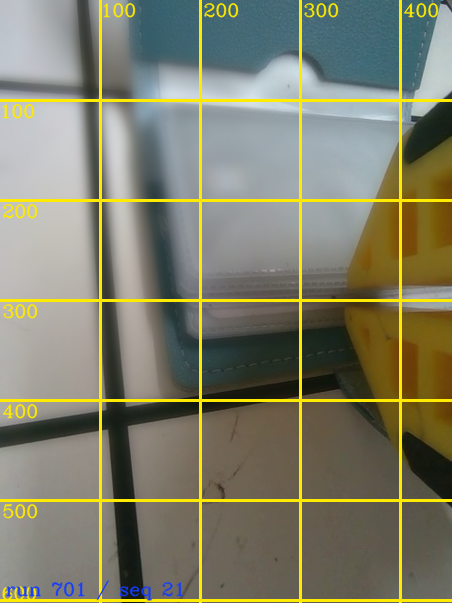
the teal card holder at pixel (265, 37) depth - 0.115 metres
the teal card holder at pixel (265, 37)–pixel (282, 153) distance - 0.041 metres
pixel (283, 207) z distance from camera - 0.097 metres
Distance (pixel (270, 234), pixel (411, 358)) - 0.043 metres
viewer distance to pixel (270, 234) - 0.093 metres
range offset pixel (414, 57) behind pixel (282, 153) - 0.026 metres
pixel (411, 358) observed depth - 0.072 metres
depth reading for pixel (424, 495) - 0.087 metres
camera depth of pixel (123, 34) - 0.132 metres
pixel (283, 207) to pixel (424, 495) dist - 0.078 metres
